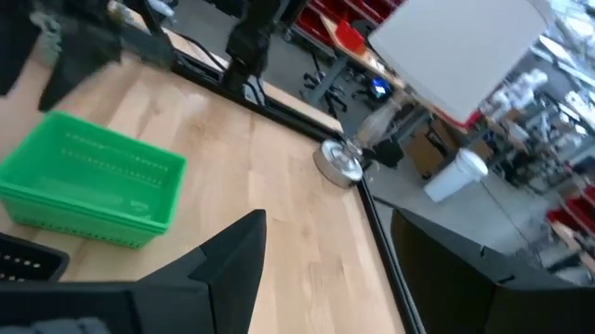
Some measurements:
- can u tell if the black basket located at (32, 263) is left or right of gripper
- Left
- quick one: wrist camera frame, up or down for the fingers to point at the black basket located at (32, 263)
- Down
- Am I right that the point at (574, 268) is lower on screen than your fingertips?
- Yes
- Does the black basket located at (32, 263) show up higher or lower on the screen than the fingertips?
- Lower
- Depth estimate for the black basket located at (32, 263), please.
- 24.2 cm
